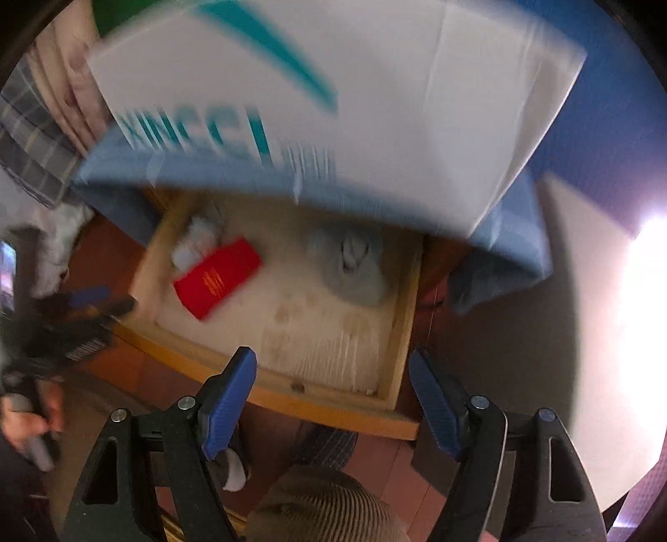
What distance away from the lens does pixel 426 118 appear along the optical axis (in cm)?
7.8

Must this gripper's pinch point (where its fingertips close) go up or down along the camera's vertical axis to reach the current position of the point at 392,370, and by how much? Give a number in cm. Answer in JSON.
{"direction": "down", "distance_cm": 5.4}

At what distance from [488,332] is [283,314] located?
0.269 m

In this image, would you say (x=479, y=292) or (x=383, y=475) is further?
(x=383, y=475)

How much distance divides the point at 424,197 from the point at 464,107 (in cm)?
5.5

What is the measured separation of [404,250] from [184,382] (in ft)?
1.898

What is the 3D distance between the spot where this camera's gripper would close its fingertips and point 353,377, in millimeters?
190

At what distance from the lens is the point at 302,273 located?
351mm

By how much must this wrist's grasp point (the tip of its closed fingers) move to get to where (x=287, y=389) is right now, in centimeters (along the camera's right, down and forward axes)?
(-4.1, 5.8, 8.4)

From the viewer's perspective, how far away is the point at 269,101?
9.3cm

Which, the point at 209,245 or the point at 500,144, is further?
the point at 209,245

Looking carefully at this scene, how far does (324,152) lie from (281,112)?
0.097ft

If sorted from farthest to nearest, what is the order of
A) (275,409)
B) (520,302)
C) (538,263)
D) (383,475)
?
(383,475)
(520,302)
(275,409)
(538,263)

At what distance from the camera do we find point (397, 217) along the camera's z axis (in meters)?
0.141

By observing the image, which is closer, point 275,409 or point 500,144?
point 500,144

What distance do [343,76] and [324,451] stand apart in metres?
0.523

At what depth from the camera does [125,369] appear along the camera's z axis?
1.709ft

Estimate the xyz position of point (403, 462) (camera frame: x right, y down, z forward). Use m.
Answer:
(0.164, 0.411, 0.467)

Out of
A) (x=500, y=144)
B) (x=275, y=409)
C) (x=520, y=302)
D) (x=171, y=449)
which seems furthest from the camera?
(x=520, y=302)

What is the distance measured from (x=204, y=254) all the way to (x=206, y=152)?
0.215 metres

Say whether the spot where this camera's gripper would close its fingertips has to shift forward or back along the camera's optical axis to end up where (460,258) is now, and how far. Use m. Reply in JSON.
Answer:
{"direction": "forward", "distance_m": 0.109}

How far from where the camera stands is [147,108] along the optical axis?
109mm

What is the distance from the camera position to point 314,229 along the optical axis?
1.236ft

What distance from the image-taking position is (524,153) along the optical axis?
0.233 ft

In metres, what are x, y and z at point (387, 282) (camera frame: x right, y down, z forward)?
(0.075, -0.002, 0.347)

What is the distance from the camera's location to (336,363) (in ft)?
1.008

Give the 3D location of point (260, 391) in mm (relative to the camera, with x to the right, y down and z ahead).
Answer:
(-56, 84, 182)
